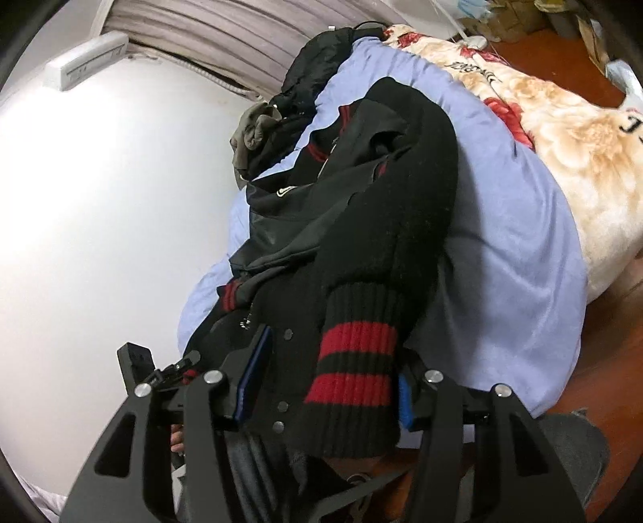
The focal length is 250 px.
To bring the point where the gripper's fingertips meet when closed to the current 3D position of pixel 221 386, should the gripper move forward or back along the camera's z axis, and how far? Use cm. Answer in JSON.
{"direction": "back", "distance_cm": 5.3}

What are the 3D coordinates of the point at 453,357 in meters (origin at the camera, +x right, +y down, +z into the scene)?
(0.102, 0.070, 0.162)

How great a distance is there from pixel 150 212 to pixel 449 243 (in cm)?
109.7

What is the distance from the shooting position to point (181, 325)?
53.1cm

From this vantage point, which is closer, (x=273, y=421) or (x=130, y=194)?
(x=273, y=421)

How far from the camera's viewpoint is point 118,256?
2.299 ft

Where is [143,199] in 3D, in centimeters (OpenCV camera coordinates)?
(-77.8, -29.7, 83.8)

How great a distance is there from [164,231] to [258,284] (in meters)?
0.77

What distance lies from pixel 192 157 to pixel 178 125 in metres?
0.27

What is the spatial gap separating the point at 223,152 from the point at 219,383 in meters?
1.47

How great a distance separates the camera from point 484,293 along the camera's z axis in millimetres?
154

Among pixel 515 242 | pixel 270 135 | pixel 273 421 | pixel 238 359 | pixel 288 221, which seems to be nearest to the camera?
pixel 238 359

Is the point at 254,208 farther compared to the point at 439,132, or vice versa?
the point at 254,208

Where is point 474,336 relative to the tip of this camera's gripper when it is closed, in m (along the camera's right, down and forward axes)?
(0.115, 0.016, 0.026)

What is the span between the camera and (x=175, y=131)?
1.04 meters

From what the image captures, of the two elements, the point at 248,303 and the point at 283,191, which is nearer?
the point at 248,303

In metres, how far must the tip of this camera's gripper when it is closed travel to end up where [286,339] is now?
0.18

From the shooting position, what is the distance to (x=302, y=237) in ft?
1.04

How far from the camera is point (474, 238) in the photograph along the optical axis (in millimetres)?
167

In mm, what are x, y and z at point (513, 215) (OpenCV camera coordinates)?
(146, -40, 142)

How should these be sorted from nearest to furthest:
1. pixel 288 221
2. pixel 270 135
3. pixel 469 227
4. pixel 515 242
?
pixel 515 242 → pixel 469 227 → pixel 288 221 → pixel 270 135

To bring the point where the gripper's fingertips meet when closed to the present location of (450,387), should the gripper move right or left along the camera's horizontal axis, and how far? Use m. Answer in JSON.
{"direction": "right", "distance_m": 0.044}

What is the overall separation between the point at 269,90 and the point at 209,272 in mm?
1665

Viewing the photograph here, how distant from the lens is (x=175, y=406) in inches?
2.68

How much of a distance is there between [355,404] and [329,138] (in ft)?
2.05

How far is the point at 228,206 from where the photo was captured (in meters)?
1.16

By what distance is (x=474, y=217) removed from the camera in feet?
0.56
